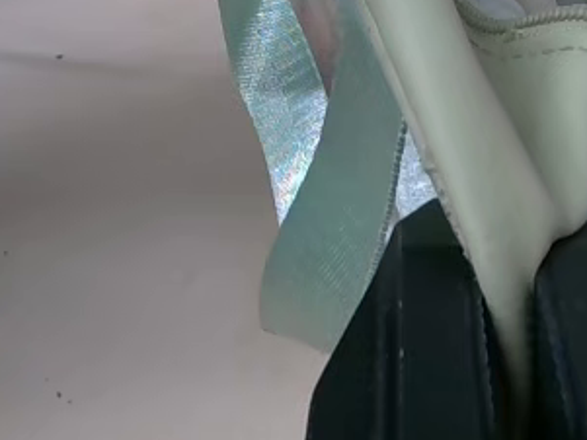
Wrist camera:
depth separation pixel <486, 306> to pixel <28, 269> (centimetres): 21.4
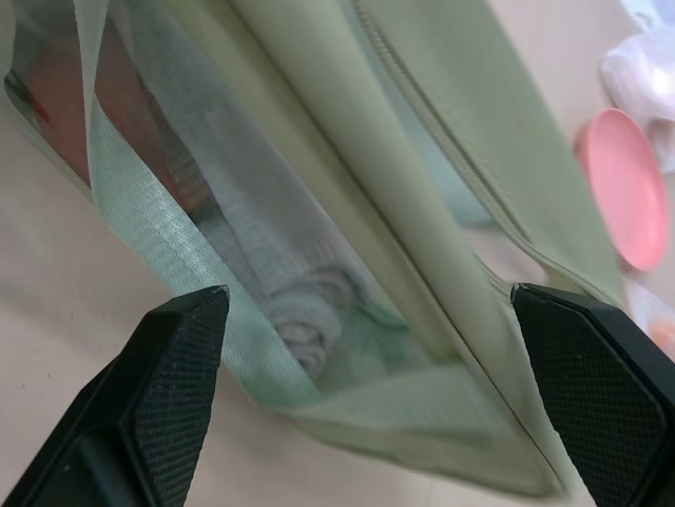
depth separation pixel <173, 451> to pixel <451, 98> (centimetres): 3.7
